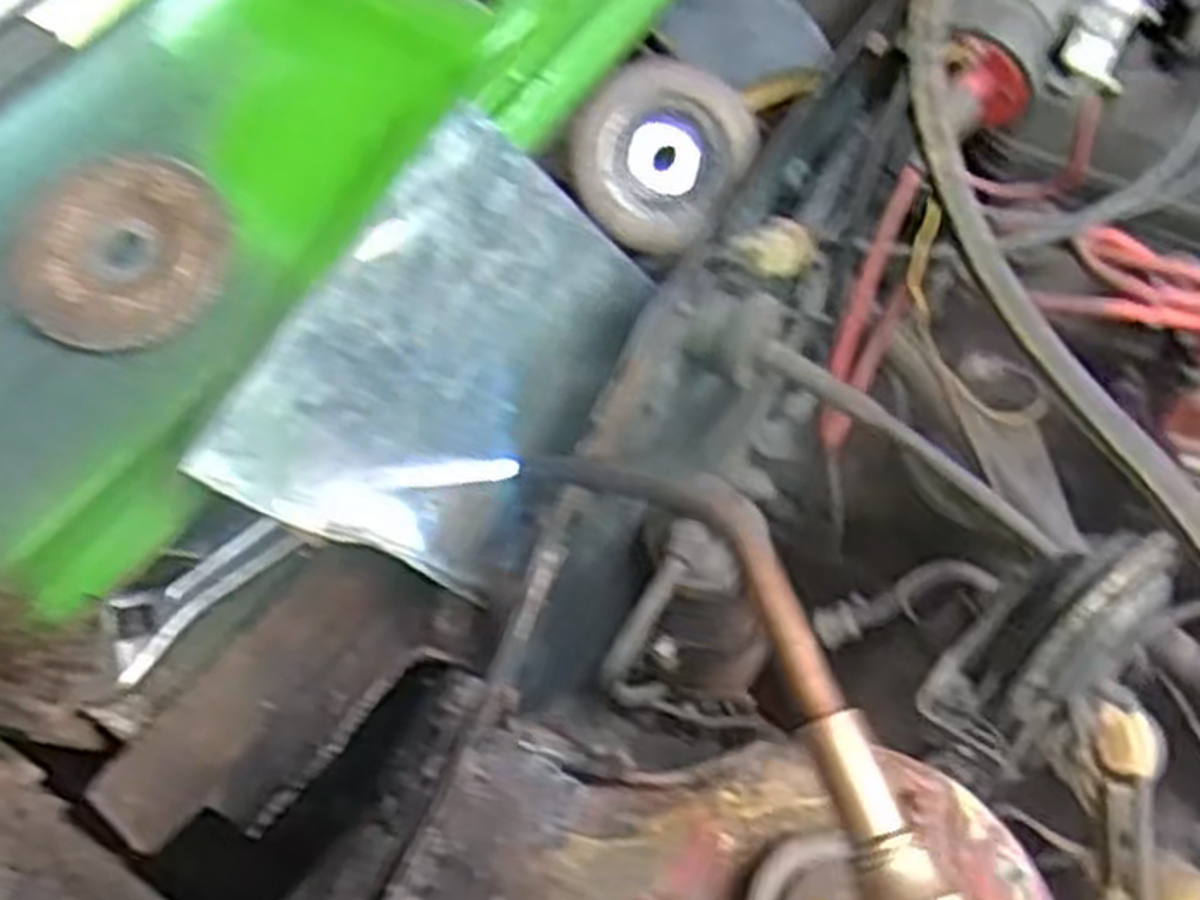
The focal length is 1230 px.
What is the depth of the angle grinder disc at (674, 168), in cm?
56.5
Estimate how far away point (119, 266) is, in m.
0.457
